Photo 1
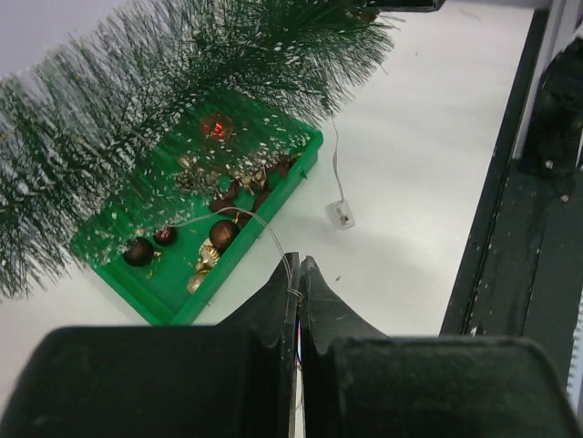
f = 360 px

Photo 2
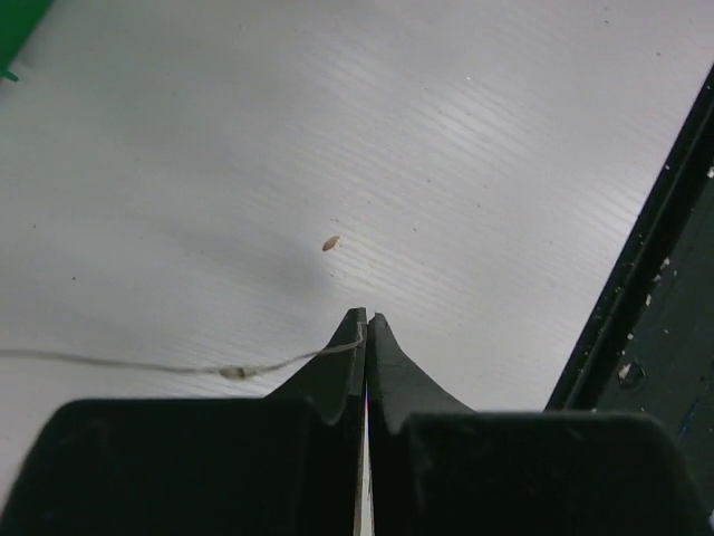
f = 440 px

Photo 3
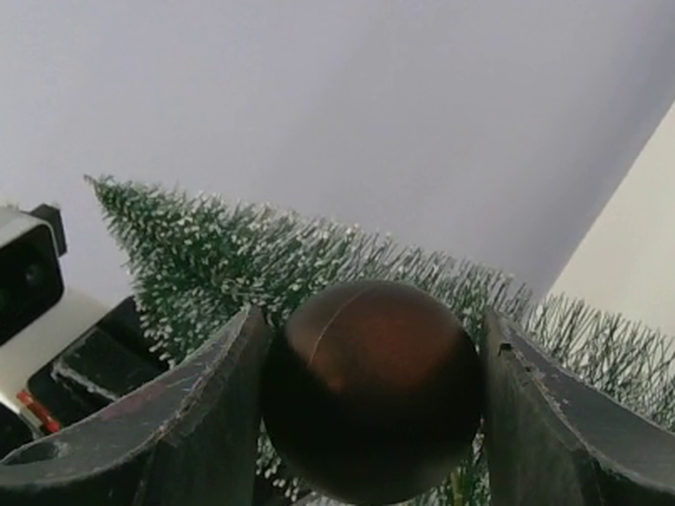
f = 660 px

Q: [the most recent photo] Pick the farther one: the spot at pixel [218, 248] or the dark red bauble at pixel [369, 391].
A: The spot at pixel [218, 248], I'd say.
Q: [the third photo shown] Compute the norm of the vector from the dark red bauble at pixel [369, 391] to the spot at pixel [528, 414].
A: My estimate is 3.6 cm.
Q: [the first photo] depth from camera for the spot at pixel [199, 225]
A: It's roughly 59.0 cm from the lens.
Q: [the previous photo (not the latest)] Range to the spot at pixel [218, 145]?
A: About 18.6 cm.
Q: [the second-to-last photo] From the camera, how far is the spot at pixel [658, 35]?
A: Its depth is about 21.9 cm.
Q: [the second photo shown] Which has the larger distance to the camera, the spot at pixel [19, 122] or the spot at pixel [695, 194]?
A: The spot at pixel [695, 194].
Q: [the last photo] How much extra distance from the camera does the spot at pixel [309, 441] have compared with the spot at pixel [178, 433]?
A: 4.1 cm behind.
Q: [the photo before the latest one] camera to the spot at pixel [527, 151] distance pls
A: That's 21.5 cm.
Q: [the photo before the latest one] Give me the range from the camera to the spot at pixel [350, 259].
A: I'd estimate 20.6 cm.
